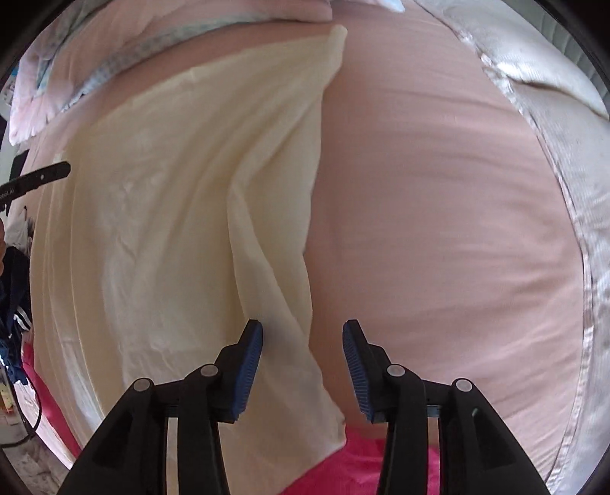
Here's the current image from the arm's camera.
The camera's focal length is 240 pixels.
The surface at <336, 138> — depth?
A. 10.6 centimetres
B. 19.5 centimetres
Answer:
B.
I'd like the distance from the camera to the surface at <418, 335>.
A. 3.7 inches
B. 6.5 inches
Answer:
B.
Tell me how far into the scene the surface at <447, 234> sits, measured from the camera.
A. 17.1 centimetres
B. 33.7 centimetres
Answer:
A.
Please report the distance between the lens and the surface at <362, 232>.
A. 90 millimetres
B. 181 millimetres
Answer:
B.
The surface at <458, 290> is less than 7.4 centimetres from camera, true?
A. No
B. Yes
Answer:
A.
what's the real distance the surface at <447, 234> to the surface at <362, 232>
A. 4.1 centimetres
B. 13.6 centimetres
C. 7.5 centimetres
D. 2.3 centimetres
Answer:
C.
